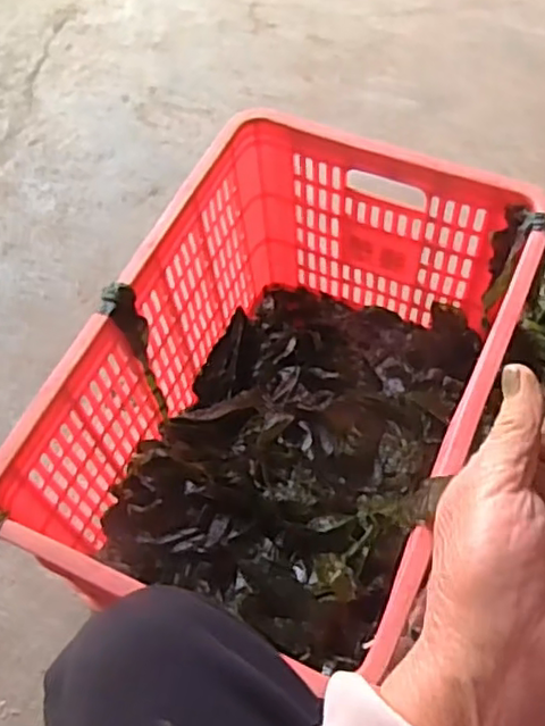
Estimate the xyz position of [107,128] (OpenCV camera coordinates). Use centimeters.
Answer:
(-27.2, -38.3, 119.8)

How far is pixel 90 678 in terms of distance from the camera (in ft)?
1.380

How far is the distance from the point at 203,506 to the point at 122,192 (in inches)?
23.18

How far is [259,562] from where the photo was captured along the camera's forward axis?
0.689 metres

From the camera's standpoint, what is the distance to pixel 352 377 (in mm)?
842

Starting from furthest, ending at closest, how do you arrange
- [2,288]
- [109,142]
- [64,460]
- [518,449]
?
[109,142]
[2,288]
[64,460]
[518,449]

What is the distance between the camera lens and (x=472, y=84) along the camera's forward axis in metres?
1.187

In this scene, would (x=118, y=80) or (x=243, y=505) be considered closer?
(x=243, y=505)

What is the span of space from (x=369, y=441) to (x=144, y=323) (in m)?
0.267

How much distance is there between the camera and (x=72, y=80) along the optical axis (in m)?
1.272

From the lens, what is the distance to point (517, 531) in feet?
0.810

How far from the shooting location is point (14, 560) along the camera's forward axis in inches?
32.12

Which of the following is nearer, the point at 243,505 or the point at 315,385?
the point at 243,505

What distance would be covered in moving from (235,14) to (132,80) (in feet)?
0.789

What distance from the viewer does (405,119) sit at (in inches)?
45.93

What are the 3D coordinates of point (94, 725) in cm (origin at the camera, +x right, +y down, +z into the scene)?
(-10.3, 21.0, 40.4)

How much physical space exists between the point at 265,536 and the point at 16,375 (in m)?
0.449

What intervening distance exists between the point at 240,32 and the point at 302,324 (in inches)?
25.80

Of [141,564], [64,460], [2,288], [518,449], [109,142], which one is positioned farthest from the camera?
[109,142]

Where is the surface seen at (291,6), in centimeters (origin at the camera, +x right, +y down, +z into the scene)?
(3.5, -65.1, 134.3)

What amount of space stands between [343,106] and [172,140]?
0.289 meters

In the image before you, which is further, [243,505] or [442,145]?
[442,145]

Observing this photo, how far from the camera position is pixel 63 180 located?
1151 mm
